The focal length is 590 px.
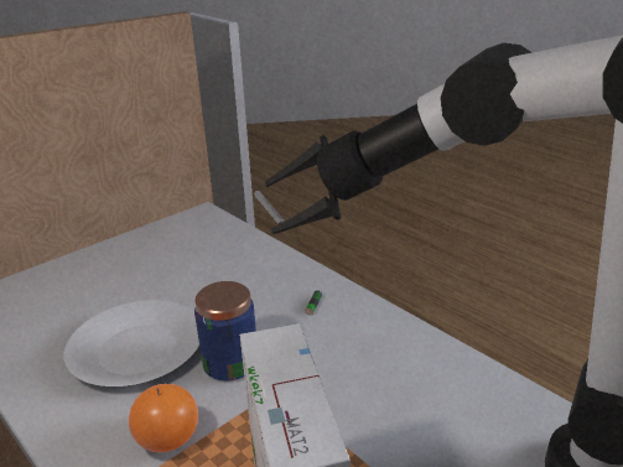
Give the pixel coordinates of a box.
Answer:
[295, 440]

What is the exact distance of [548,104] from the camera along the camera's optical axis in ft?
1.658

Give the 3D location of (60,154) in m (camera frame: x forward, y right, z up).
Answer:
(1.034, -0.428, 0.135)

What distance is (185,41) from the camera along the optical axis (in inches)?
43.99

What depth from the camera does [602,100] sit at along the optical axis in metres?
0.467

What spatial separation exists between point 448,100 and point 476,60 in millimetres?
45

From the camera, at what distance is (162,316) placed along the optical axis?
918 millimetres

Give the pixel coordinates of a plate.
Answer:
(131, 343)

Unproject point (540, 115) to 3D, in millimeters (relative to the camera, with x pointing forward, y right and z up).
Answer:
(524, 208, 107)

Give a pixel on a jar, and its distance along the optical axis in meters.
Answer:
(223, 327), 0.752 meters

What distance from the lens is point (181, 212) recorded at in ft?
4.082

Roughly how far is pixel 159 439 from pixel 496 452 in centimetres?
39.1

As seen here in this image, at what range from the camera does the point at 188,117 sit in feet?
3.870

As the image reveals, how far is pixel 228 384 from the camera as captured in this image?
79.9cm

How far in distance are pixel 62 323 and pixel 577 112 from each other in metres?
0.787

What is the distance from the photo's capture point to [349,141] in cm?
63.6
